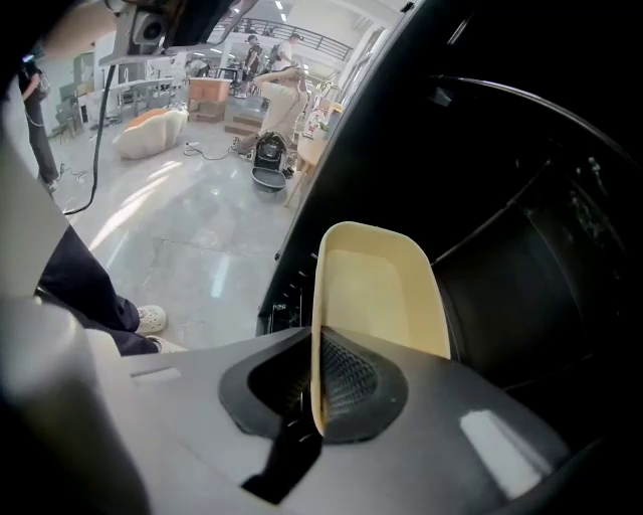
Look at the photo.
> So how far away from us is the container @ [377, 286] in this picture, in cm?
around 15.8 centimeters
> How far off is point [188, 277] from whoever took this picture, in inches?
around 24.6 inches
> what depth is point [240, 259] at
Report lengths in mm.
around 828 millimeters
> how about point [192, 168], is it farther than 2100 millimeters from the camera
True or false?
false
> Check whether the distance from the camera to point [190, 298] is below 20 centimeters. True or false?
false
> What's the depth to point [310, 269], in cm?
around 30.2 centimeters
